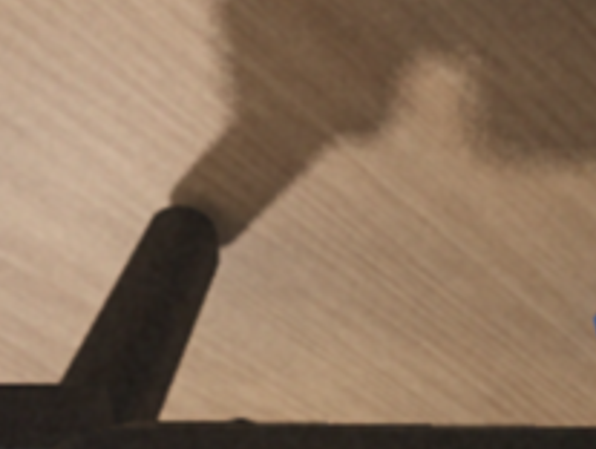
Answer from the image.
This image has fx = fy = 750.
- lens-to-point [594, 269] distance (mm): 133
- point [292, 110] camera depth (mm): 121
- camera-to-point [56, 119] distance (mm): 128
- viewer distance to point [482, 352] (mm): 149
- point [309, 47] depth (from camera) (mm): 114
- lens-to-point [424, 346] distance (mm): 150
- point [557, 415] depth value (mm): 158
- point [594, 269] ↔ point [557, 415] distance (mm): 40
